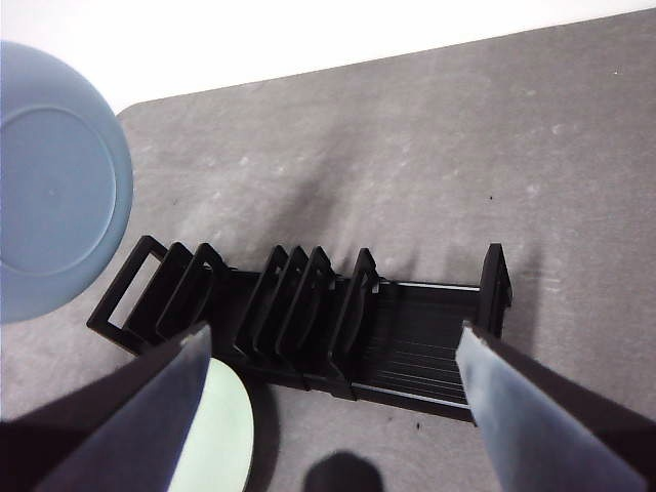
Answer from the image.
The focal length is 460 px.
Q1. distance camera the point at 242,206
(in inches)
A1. 24.7 in

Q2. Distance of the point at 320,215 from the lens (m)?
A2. 0.559 m

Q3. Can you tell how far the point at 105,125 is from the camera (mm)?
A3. 351 mm

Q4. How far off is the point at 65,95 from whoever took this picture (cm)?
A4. 32.3 cm

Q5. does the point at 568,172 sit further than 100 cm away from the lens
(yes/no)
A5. No

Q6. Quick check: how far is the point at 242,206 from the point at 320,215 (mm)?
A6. 129 mm

